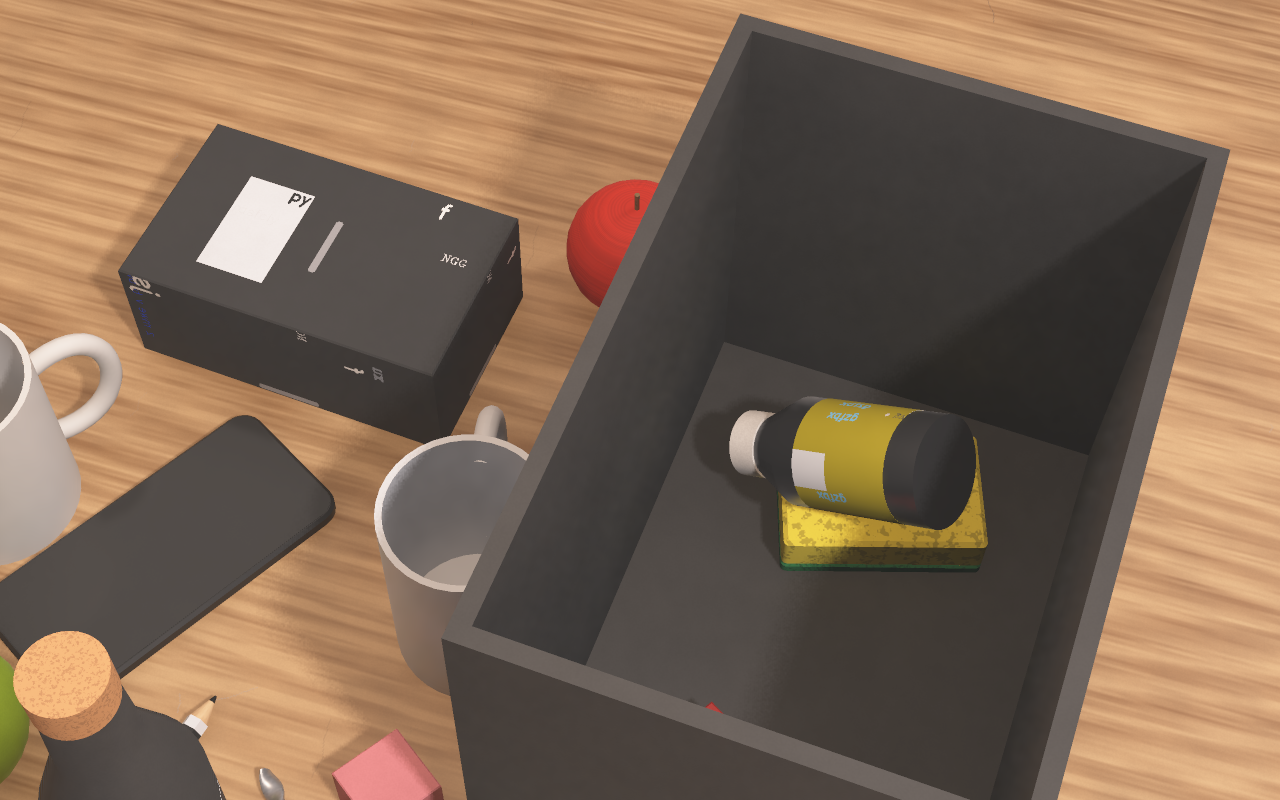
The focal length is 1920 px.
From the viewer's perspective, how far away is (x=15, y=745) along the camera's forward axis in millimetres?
794

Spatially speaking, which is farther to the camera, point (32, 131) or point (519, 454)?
point (32, 131)

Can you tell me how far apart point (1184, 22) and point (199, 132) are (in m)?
0.55

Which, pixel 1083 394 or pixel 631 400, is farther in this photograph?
pixel 1083 394

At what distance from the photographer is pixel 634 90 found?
104.7 centimetres

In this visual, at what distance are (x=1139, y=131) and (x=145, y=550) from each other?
0.47 meters

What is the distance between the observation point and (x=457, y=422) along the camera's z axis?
92.7 cm

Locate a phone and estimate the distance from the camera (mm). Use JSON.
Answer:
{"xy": [169, 547], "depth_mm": 877}

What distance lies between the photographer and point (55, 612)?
85.8 centimetres

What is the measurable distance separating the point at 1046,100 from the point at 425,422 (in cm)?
32.6

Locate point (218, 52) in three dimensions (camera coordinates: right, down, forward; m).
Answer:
(-0.233, -0.192, 1.058)

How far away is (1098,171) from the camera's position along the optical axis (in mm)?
764

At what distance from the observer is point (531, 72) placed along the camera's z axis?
105.3cm

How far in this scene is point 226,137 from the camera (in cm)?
94.0

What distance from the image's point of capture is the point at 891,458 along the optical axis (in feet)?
2.63

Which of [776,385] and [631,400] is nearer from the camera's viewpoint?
[631,400]

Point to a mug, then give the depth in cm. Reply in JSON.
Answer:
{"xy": [42, 441], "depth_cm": 84.4}

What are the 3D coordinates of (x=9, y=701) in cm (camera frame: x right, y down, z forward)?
(-26.0, 12.4, 79.1)

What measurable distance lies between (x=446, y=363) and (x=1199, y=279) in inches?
15.42
